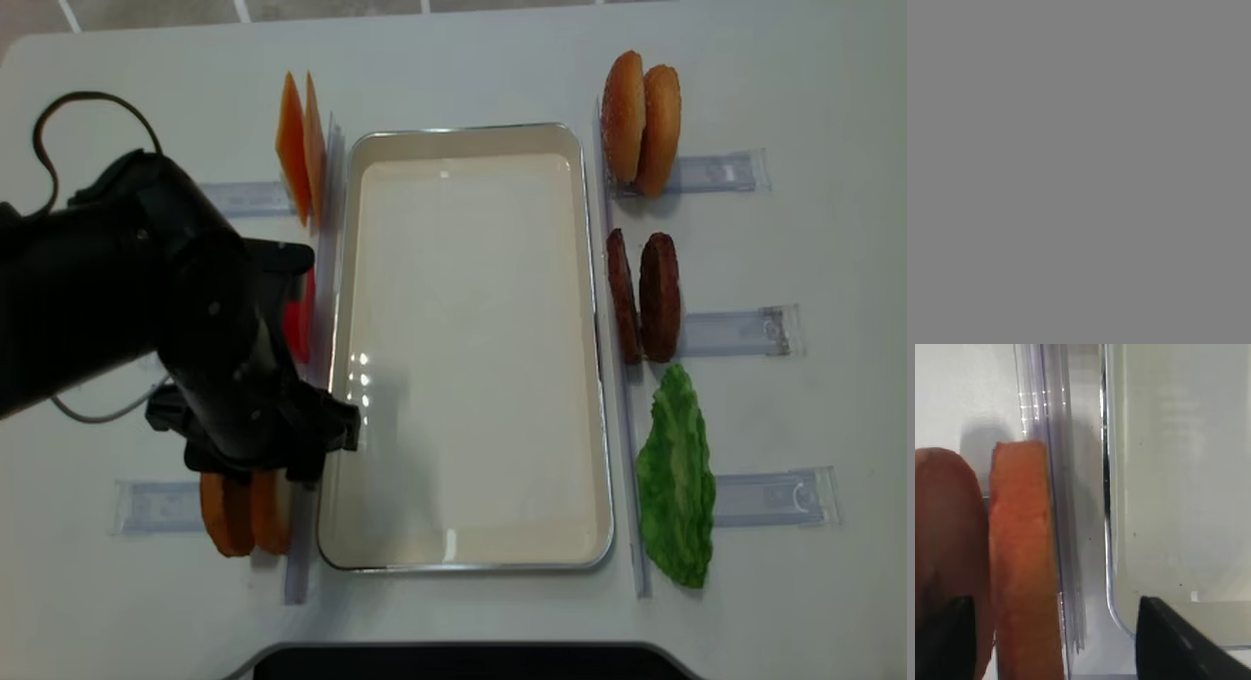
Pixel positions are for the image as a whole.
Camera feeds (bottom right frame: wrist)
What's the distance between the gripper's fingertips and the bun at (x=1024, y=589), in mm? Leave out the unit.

31

